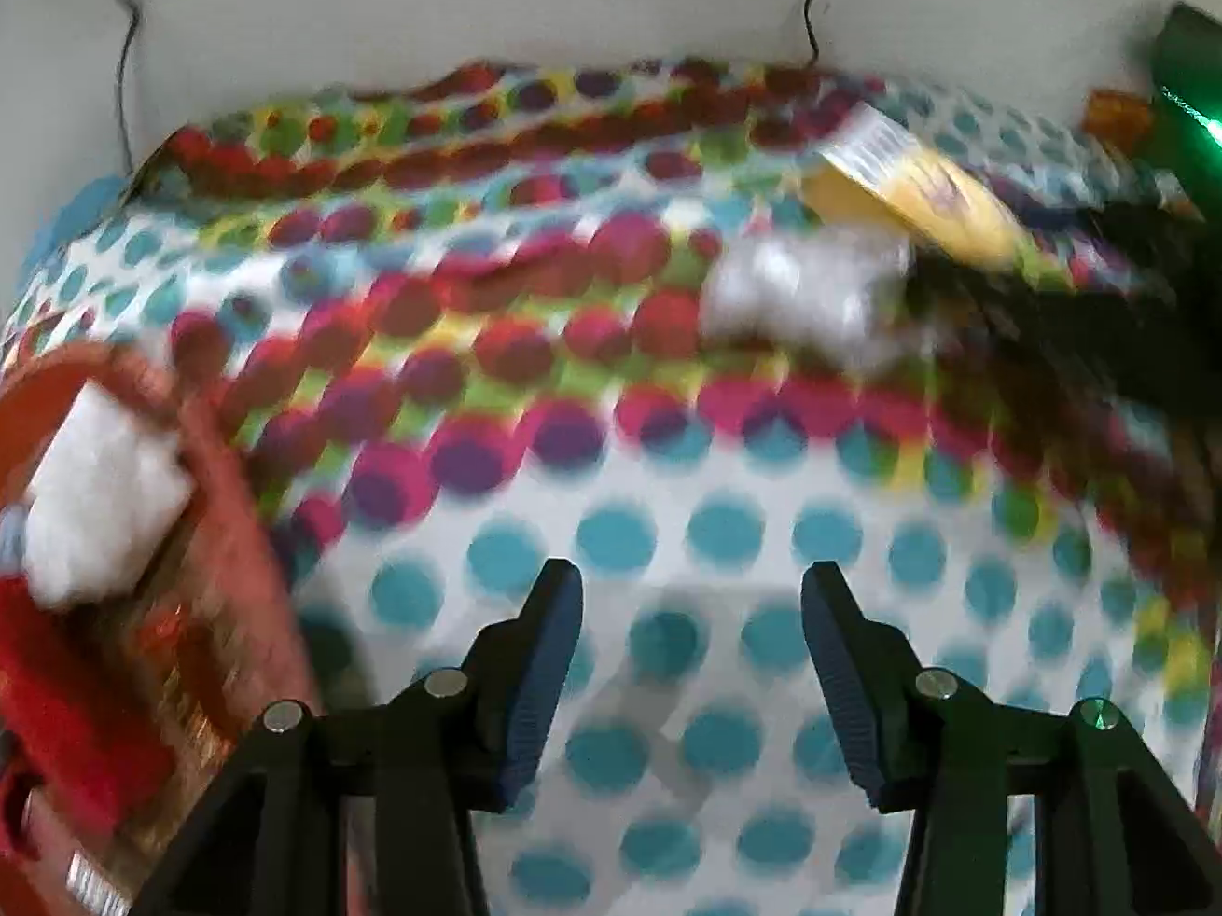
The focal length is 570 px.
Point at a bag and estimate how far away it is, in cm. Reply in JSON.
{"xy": [793, 297], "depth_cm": 18.4}
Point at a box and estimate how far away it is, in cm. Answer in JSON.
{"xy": [914, 195], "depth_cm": 20.5}
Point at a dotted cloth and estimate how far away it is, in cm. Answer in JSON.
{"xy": [700, 521], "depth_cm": 17.8}
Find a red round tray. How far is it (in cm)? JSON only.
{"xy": [232, 504], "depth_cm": 12.1}
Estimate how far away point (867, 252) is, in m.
0.18
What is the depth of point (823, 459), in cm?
19.2
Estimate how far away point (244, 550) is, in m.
0.12
